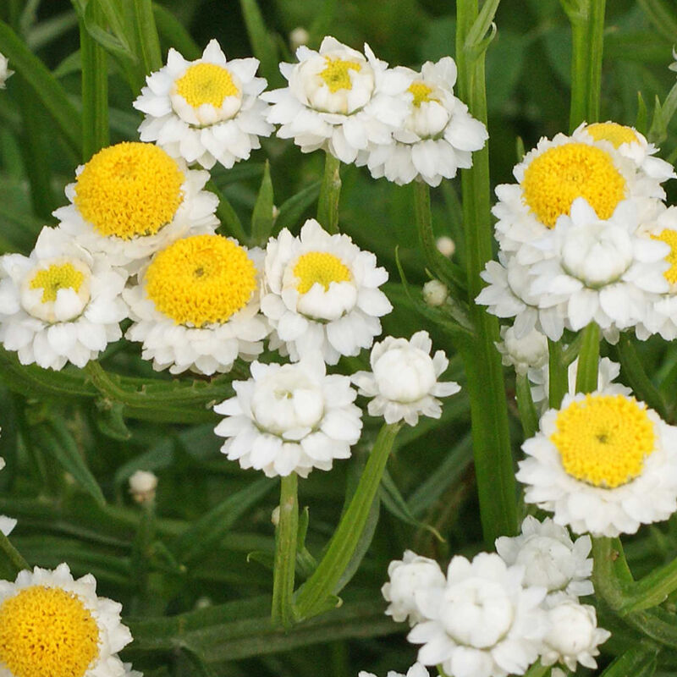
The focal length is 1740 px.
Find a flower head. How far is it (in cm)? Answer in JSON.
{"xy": [290, 419], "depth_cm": 17.9}
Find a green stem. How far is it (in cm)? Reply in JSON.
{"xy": [347, 530], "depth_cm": 18.7}
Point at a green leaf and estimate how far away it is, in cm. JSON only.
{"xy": [263, 210], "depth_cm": 21.0}
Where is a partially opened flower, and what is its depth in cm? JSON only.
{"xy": [135, 202], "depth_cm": 19.4}
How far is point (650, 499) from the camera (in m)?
0.170
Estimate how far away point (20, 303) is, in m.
0.193
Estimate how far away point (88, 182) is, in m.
0.196
